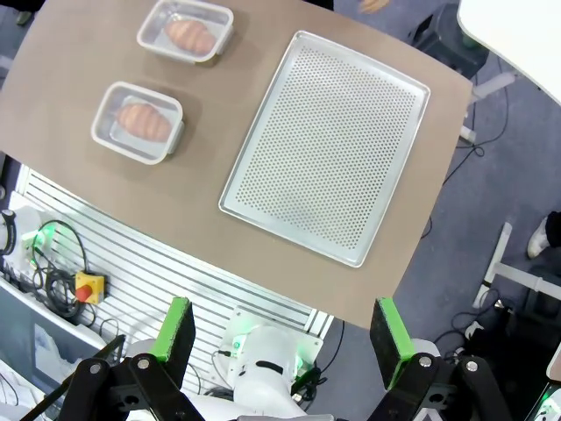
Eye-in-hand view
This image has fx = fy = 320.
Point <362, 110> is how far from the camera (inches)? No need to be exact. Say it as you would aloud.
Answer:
twenty-four inches
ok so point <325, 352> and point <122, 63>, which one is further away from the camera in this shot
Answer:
point <325, 352>
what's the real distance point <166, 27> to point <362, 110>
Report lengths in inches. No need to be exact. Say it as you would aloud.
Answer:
eighteen inches
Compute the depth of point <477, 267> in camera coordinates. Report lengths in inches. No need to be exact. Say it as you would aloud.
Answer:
fifty-eight inches
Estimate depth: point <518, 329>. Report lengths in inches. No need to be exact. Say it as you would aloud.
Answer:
fifty-four inches
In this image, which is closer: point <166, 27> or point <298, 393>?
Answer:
point <166, 27>
